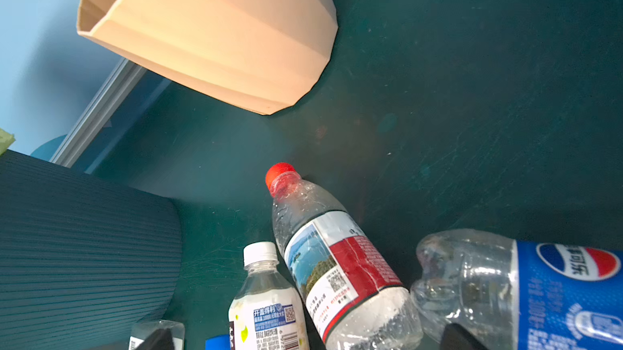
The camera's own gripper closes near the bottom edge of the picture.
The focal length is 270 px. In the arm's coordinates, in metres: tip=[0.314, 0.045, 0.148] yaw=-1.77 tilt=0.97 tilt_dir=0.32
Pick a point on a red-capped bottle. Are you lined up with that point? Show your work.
Red-capped bottle: pixel (361, 309)
Spot straight below the gripper: (370, 322)
Error right in the picture ~ -0.004 m
Error up in the picture ~ 0.006 m
Picture right, in the arm's axes = (cos(yaw), sin(yaw)) = (cos(-1.77), sin(-1.77)) = (-0.198, -0.980)
Picture up, in the arm's axes = (-sin(yaw), cos(yaw)) = (0.980, -0.198)
Move = error right * picture right + error up * picture up = -0.004 * (-0.198, -0.980) + 0.006 * (0.980, -0.198) = (0.007, 0.003) m
Goal = tip + move = (0.314, 0.045) + (0.007, 0.003) = (0.321, 0.048) m
Length of the move = sqrt(0.007**2 + 0.003**2) = 0.008 m
Lined up (within 0.02 m)? 0.008 < 0.02, so yes
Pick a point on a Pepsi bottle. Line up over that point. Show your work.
Pepsi bottle: pixel (573, 310)
Spot straight below the gripper: (370, 322)
Error right in the picture ~ 0.084 m
Error up in the picture ~ 0.008 m
Picture right, in the arm's axes = (cos(yaw), sin(yaw)) = (cos(-1.77), sin(-1.77)) = (-0.198, -0.980)
Picture up, in the arm's axes = (-sin(yaw), cos(yaw)) = (0.980, -0.198)
Move = error right * picture right + error up * picture up = 0.084 * (-0.198, -0.980) + 0.008 * (0.980, -0.198) = (-0.009, -0.084) m
Goal = tip + move = (0.314, 0.045) + (-0.009, -0.084) = (0.305, -0.039) m
Length of the move = sqrt((-0.009)**2 + (-0.084)**2) = 0.084 m
Lined up already (within 0.02 m)? 0.084 >= 0.02, so no
